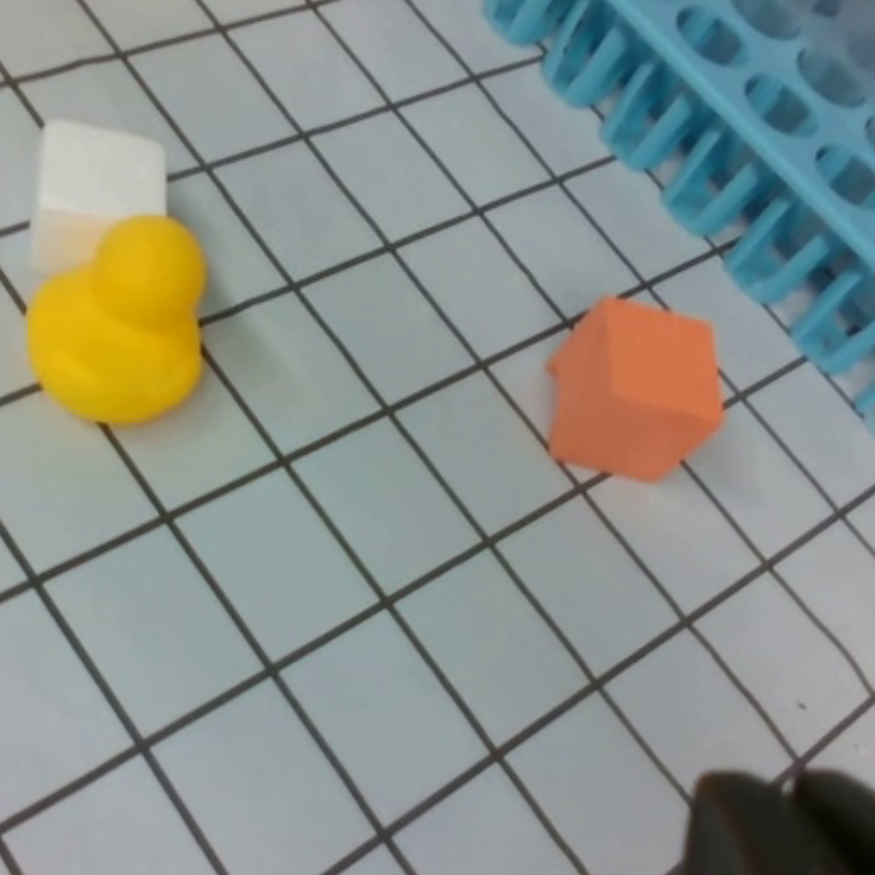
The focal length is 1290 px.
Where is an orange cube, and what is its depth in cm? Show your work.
Pixel: (635, 387)
Edge pixels: (614, 474), (656, 307)
Span in the image = √((656 − 614)² + (474 − 307)²) = 172 px
Actual span ≈ 4.9 cm
Distance = focal length × actual span ÷ span in the image = 1290 × 4.9 ÷ 172 = 36.8 cm
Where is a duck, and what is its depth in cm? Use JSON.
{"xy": [119, 318], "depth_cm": 33.0}
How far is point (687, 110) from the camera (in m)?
0.434
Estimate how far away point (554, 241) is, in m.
0.428
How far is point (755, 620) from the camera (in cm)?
37.5
